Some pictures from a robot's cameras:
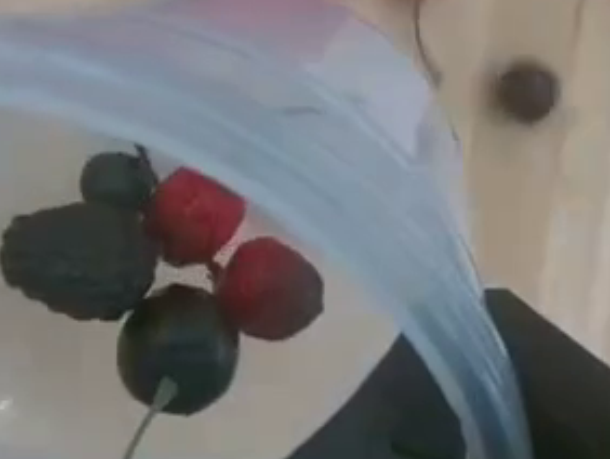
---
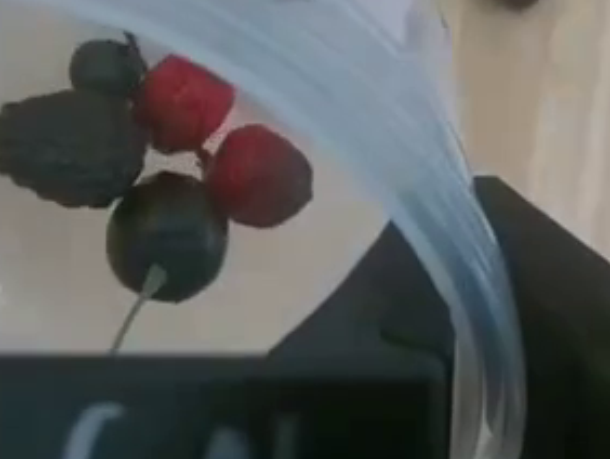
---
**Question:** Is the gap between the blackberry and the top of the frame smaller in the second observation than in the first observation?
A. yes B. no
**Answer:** A

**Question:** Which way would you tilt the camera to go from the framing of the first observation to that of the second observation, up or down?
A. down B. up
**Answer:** A

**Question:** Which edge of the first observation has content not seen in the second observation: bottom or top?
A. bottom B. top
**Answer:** B

